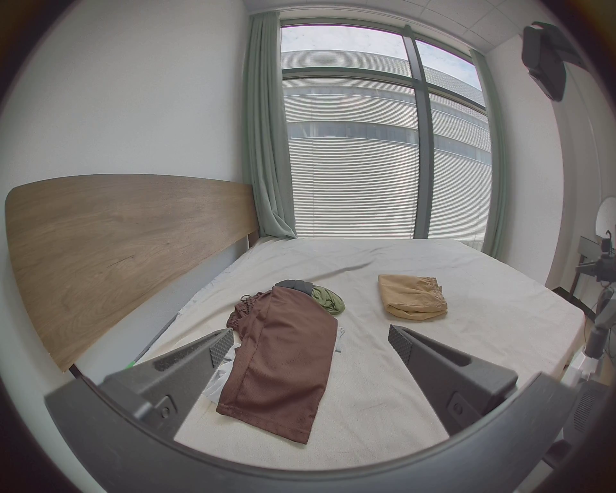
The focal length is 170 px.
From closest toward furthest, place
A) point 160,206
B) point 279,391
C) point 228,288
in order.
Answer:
point 279,391, point 160,206, point 228,288

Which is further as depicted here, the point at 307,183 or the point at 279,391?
the point at 307,183

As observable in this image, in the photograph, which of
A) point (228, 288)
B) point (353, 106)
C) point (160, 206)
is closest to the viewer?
point (160, 206)

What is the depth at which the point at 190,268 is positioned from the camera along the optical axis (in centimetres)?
60.0

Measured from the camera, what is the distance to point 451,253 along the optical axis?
102.1 cm

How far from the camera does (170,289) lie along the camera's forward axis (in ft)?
1.61

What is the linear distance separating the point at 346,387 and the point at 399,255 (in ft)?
3.06

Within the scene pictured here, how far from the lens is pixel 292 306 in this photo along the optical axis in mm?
484

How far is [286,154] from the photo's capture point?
123.6 cm

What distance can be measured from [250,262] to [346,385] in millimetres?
774

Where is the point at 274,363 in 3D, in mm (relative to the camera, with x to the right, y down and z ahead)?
(-71, 246, 305)

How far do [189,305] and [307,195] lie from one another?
1234 mm

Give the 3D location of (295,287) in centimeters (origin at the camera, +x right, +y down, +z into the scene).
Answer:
(-4.7, 14.6, 58.8)

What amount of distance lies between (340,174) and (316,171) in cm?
21.8

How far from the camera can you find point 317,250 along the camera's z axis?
1.14m

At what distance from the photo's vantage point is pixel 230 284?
2.218 ft

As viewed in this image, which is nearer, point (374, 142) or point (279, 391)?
point (279, 391)

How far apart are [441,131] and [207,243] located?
2215 mm

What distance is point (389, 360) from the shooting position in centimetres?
33.9

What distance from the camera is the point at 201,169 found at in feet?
2.31

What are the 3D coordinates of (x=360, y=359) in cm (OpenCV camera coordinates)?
(12.9, 28.0, 35.6)

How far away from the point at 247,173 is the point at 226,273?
0.84 meters
